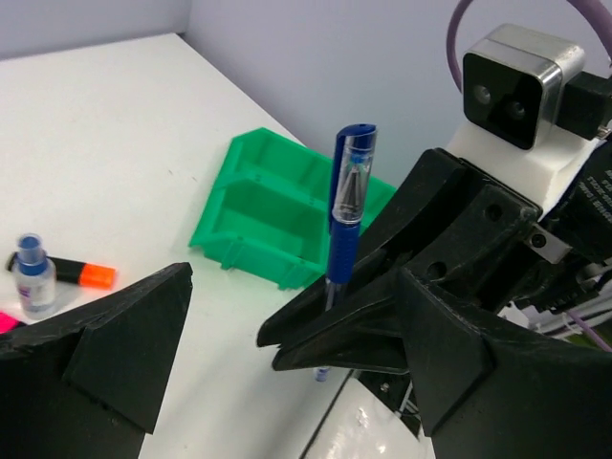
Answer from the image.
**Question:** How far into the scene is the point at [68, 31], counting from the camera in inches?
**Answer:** About 24.5 in.

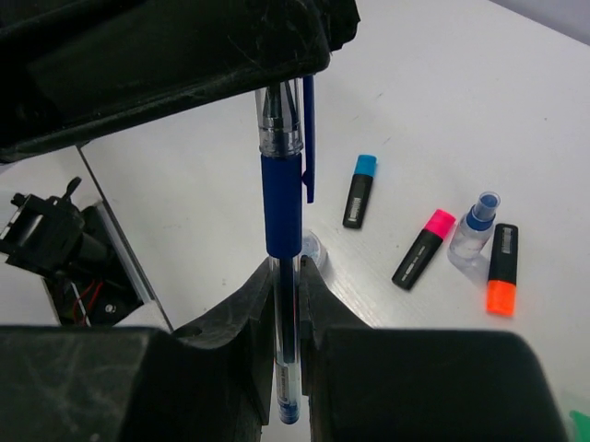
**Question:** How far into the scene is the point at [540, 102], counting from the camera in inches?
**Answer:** About 19.2 in.

